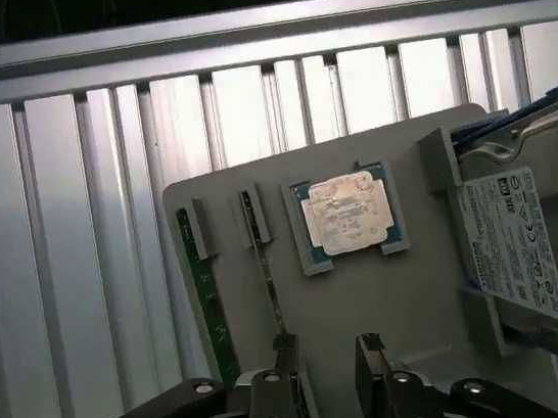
To crop this photo so the hard drive stays in but the silver processor chip at pixel column 343, row 214 is cut off, which side should I trim from, left or right? Answer: left
If a person described the hard drive as being to the left of the silver processor chip at pixel column 343, row 214 here, did they get it right? Answer: no
